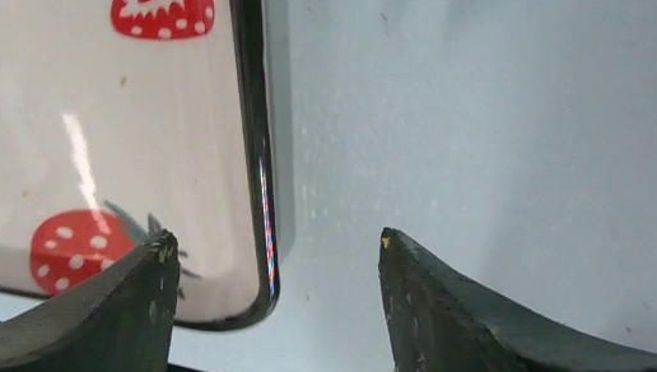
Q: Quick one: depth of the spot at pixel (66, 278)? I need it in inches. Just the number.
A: 10.2
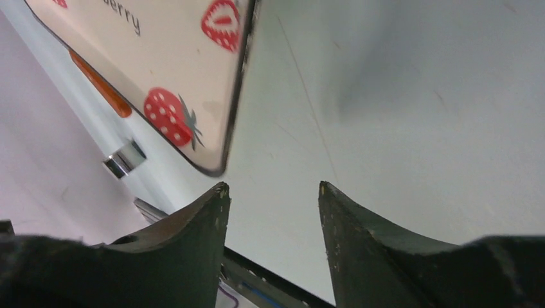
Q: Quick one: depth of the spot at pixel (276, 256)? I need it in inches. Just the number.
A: 12.5
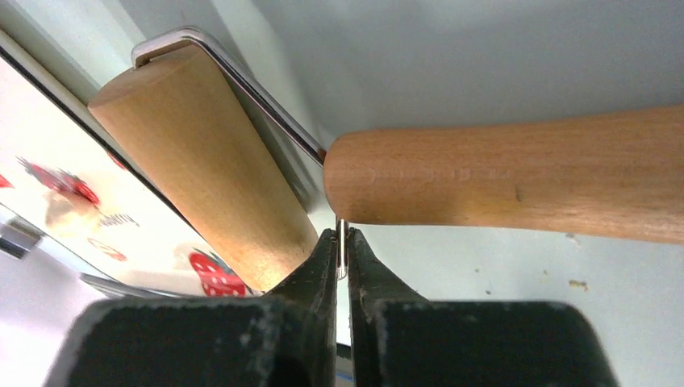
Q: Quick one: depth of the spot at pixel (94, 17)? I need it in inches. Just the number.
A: 5.1
